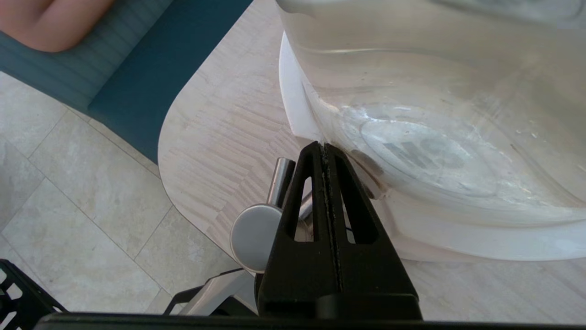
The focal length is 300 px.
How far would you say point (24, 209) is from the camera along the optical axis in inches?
58.07

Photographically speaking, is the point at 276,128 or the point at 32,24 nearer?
the point at 276,128

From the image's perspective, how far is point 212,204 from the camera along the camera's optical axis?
408 mm

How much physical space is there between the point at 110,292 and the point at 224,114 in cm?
116.1

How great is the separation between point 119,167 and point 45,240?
1.619ft

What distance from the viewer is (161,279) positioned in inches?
45.50

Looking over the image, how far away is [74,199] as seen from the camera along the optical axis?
4.598 feet

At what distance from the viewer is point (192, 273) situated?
1123mm

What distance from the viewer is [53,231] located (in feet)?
4.53

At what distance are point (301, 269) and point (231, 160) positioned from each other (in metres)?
0.36

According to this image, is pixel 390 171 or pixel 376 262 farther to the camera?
pixel 390 171

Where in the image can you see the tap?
(257, 229)

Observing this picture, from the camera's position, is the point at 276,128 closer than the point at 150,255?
Yes

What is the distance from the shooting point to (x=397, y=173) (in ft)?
0.44

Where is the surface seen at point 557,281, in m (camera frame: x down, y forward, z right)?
(0.111, 0.284, 0.256)

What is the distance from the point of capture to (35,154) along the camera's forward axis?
5.157ft

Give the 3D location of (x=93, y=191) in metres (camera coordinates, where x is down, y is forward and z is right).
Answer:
(0.117, 1.386, -0.954)

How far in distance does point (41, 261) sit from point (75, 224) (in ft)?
0.74
